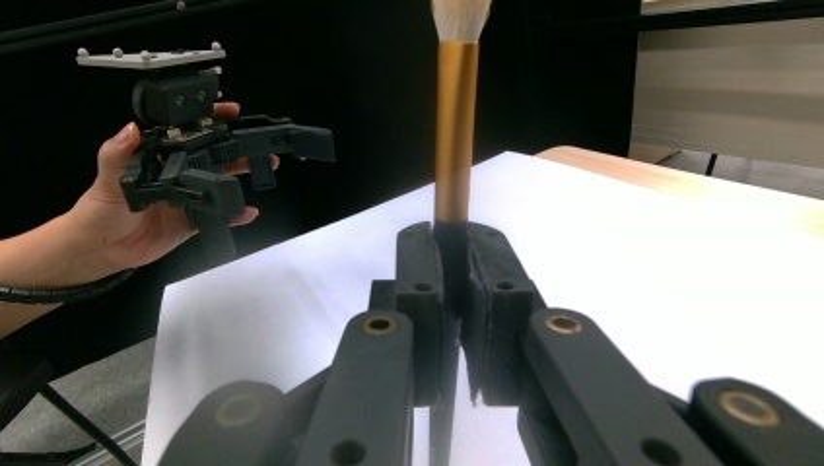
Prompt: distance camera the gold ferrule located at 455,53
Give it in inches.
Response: Maybe 3 in.

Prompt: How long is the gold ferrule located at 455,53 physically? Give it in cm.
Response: 3 cm, roughly.

